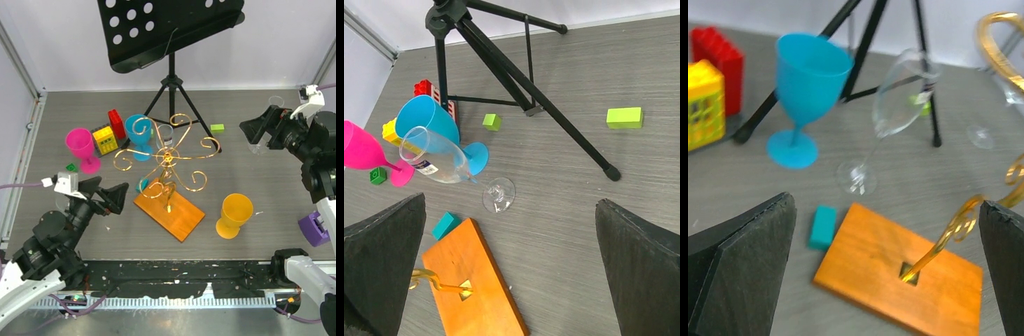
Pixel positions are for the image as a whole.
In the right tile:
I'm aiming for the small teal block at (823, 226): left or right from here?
Left
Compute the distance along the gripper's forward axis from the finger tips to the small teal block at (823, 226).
0.103 metres
